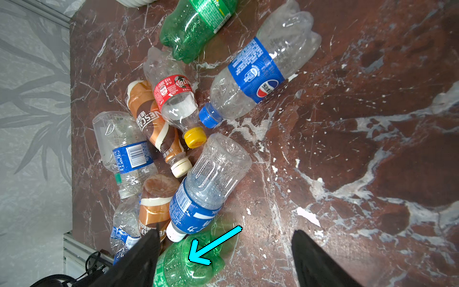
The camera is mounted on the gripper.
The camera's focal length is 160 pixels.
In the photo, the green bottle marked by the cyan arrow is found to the left of the gripper.
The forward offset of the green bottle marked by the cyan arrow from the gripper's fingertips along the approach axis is 58 mm.
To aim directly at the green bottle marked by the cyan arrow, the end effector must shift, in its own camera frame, down.
